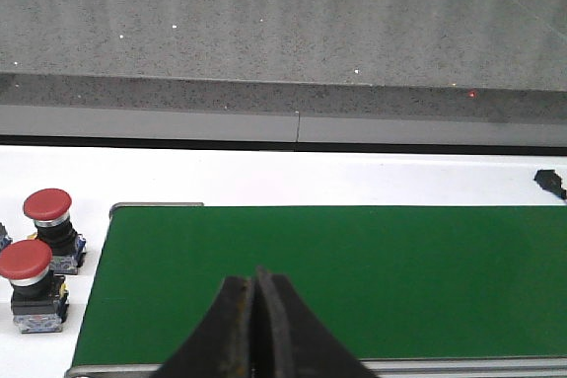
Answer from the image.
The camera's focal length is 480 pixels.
**Question:** If we cropped this photo down to only its right half, would the red button near (46,203) still be in it?
**Answer:** No

**Question:** For a narrow frame that holds only half the photo, right or left, which half should go in so the red button near (46,203) is included?
**Answer:** Left

